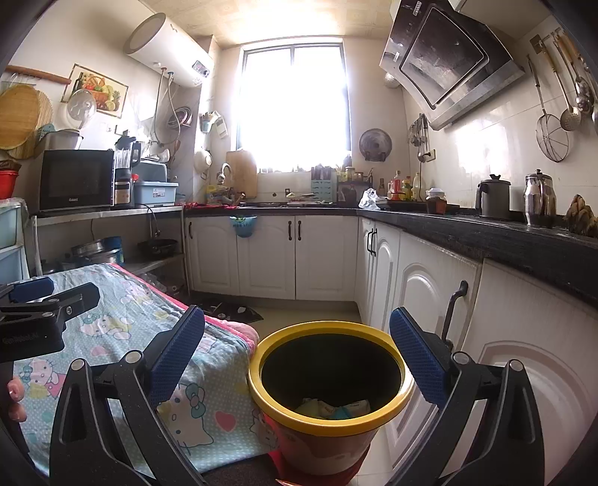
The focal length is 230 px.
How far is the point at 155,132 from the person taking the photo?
59.97 inches

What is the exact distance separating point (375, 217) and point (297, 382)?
64.1cm

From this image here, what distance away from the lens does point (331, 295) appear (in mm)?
1560

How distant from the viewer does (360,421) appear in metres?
0.205

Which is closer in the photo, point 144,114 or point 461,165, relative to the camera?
point 461,165

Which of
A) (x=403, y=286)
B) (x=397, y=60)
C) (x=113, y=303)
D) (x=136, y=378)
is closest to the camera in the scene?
(x=136, y=378)

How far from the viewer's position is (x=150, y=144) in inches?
59.39

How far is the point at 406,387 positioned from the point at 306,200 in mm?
1693

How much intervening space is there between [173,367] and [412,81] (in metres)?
1.630

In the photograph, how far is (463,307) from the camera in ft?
0.911

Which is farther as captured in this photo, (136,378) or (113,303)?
(113,303)

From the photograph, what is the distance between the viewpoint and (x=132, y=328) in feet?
1.003

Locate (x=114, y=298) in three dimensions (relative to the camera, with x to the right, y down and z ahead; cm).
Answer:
(-41.1, 11.9, 38.7)

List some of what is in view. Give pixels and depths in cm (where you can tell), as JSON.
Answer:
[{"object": "dark counter", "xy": [486, 232], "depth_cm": 19.7}, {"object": "kettle", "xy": [493, 197]}, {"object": "steel jug", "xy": [539, 199]}, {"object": "microwave", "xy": [76, 179]}]

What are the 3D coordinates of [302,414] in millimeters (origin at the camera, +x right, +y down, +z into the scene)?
(11, 357, 389)

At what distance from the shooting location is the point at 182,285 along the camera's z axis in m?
1.571

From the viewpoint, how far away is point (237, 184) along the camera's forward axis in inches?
78.99

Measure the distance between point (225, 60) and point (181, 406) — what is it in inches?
114.55
